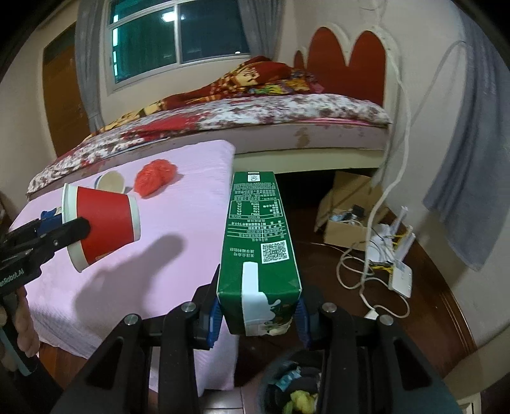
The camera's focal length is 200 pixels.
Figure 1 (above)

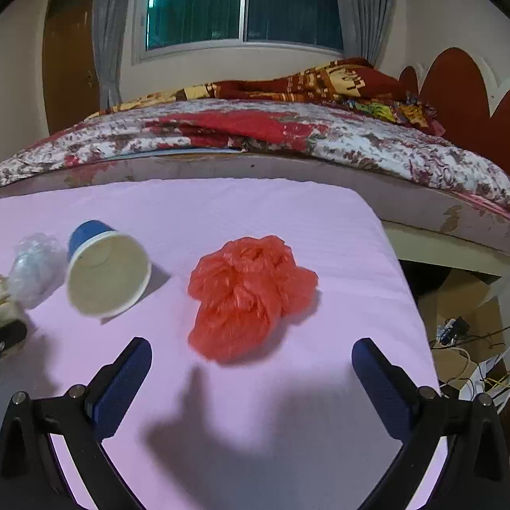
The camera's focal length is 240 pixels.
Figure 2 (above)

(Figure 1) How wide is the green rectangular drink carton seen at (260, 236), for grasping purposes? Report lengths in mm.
37 millimeters.
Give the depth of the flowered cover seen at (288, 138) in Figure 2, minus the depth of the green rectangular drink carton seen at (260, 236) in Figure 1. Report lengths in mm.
253 millimeters.
